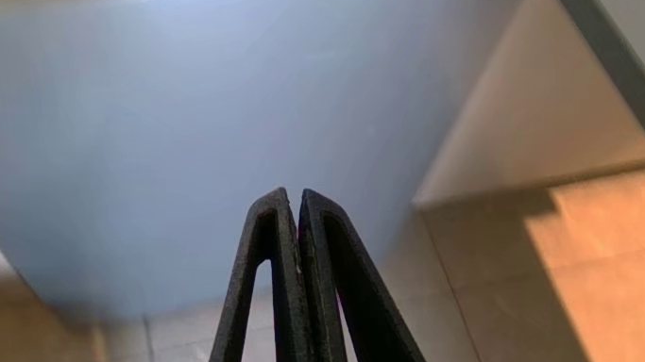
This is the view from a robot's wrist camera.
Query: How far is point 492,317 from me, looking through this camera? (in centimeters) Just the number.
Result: 120.4
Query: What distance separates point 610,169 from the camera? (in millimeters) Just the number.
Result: 1345
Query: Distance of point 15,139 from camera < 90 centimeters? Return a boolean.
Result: true
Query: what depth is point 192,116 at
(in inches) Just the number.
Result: 25.4
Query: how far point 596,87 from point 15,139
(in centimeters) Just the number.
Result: 76.5
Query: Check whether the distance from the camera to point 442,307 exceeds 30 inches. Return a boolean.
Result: true
